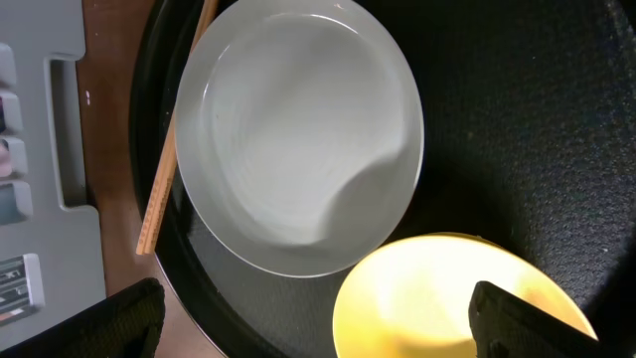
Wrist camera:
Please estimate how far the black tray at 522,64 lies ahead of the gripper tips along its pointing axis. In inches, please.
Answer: around 4.0 inches
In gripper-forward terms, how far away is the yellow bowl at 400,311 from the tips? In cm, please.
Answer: around 8.2 centimeters
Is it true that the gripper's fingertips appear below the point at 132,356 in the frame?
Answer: no
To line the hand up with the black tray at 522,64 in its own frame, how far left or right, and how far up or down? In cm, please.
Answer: right by 10.6 centimeters; up by 5.6 centimeters
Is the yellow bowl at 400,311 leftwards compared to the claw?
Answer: no
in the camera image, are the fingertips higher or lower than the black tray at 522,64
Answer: lower
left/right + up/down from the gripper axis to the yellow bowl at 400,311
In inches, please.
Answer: right by 2.2 inches; down by 3.7 inches
